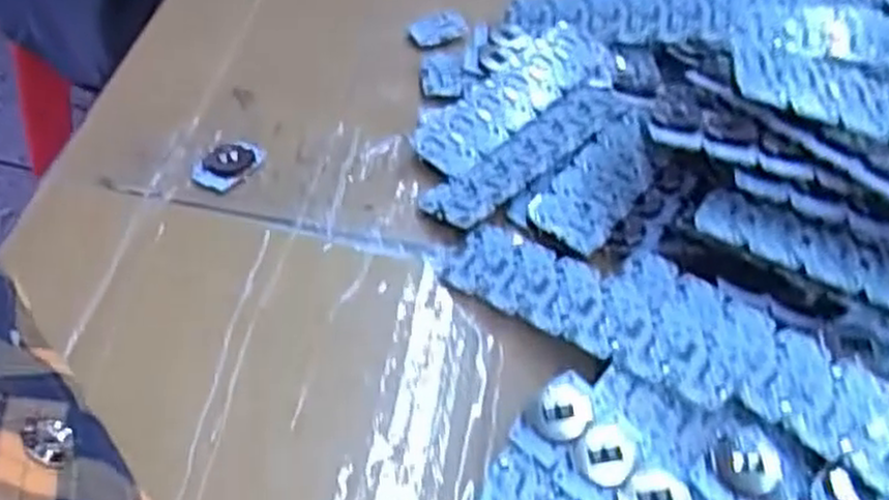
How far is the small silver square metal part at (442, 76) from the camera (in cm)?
37.5
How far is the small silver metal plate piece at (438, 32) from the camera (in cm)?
40.1
